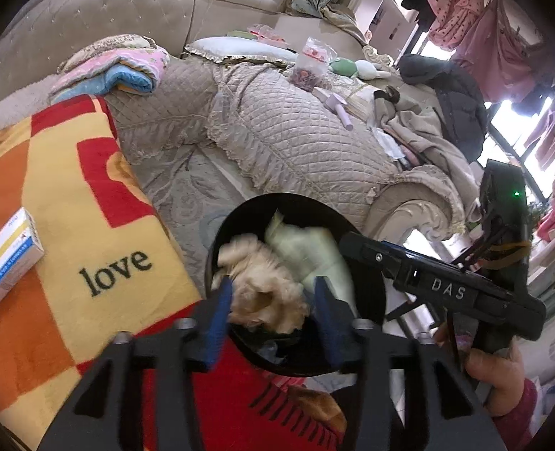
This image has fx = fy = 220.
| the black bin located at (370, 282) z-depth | 0.249 meters |
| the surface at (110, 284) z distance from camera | 0.117 meters |
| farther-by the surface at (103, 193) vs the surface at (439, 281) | 0.059 meters |
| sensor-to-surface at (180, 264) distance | 0.158 meters |
